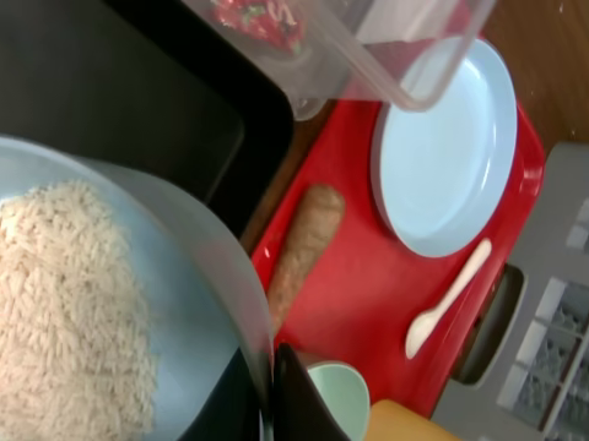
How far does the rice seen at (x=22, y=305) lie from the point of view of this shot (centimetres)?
I'd estimate 10 cm.
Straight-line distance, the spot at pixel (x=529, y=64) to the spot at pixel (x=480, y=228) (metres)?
Estimated: 0.18 m.
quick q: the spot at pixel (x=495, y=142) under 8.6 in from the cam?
no
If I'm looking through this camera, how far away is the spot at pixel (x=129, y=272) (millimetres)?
About 109 mm from the camera.
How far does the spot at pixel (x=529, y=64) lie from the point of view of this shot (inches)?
Its depth is about 17 in.
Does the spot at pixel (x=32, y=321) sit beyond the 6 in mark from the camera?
no
